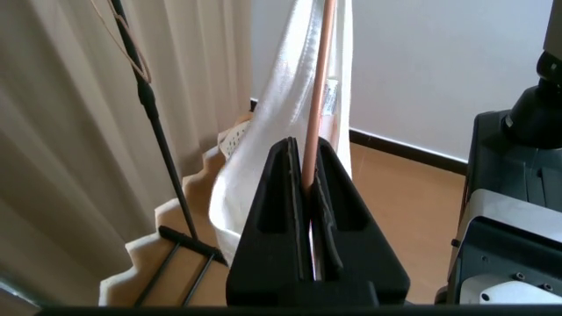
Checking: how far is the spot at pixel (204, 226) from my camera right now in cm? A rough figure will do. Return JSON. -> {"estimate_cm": 131}
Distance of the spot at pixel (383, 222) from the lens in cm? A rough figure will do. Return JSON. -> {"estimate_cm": 141}
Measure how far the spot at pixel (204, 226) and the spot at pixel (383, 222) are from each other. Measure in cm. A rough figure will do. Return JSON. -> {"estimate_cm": 87}
